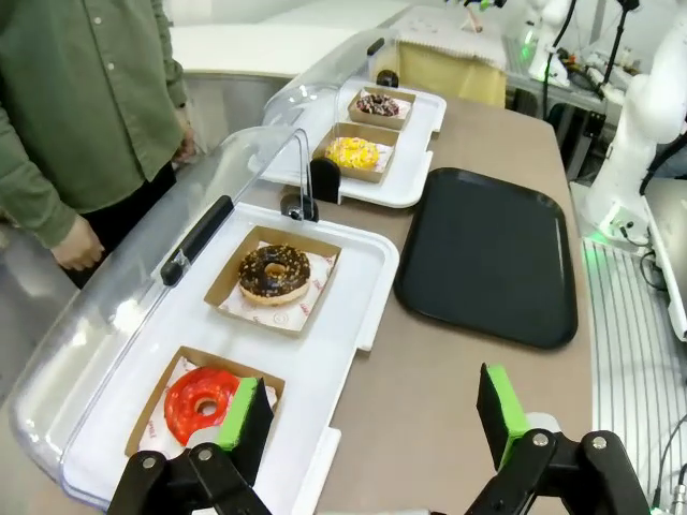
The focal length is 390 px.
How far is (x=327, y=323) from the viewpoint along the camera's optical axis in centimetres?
47.2

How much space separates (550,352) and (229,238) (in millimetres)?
480

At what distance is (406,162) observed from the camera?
2.337 feet

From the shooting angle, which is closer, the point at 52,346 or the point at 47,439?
the point at 47,439

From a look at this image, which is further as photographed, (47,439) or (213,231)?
(213,231)

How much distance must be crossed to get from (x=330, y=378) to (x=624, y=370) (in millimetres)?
557

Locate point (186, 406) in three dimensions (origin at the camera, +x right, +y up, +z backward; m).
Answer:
(-0.159, -0.145, -0.355)

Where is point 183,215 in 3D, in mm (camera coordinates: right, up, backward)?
(-140, 42, -321)

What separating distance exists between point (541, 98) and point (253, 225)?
1.484 meters

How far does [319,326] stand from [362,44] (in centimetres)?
57.3

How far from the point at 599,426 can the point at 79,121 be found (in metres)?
0.999

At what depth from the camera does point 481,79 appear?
1.357m

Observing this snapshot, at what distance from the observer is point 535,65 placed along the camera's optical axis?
4.488 feet

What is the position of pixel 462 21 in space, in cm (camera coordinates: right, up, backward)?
(62.5, 126.9, -170.9)

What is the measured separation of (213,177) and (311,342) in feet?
0.720

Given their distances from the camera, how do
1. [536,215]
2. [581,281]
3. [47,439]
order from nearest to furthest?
[47,439], [581,281], [536,215]

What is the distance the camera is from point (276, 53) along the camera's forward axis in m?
1.158

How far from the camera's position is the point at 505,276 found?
0.538 meters

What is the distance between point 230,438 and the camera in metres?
0.103

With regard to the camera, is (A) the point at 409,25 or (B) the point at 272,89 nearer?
(B) the point at 272,89

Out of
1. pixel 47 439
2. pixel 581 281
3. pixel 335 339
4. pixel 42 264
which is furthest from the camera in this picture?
pixel 42 264

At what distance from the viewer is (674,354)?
574 millimetres

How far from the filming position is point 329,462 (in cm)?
34.1
